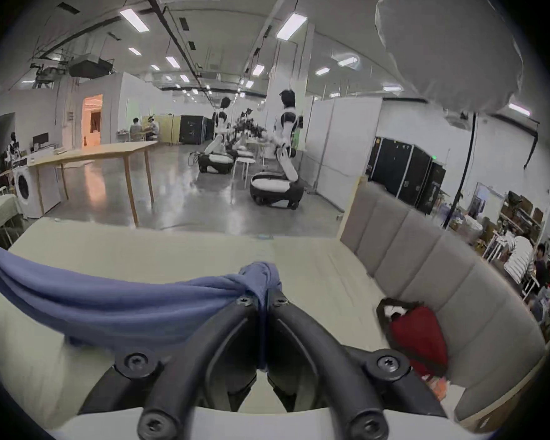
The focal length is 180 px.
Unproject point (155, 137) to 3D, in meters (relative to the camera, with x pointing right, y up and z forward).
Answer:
(-4.451, 3.087, 5.196)

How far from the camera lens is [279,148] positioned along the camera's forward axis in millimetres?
2085

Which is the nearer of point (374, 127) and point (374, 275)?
point (374, 275)

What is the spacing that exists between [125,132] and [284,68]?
18.587ft

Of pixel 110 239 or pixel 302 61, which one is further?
pixel 302 61

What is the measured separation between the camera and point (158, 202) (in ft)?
6.260

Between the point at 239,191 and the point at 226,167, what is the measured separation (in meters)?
0.937

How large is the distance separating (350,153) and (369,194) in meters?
1.896

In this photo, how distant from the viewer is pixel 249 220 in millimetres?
1914

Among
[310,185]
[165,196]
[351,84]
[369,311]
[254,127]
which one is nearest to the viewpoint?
[369,311]

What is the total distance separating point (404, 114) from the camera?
182.38 inches

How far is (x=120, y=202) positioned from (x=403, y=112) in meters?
8.336

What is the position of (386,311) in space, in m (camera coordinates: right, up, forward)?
(0.380, -0.307, 0.475)

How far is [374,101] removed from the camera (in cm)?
176.1

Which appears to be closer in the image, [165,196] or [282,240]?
[282,240]

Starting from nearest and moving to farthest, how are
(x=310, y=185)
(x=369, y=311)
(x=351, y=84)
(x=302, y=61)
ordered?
(x=369, y=311)
(x=310, y=185)
(x=302, y=61)
(x=351, y=84)

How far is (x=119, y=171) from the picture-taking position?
2852mm

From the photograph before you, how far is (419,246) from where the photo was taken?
0.467 m

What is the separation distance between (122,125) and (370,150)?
7265 mm

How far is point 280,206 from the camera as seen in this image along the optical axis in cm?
229.3

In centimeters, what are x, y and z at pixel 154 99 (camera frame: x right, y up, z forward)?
(-484.5, 493.4, 499.3)

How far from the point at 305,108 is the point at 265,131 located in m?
2.328

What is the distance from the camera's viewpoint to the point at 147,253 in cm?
57.2
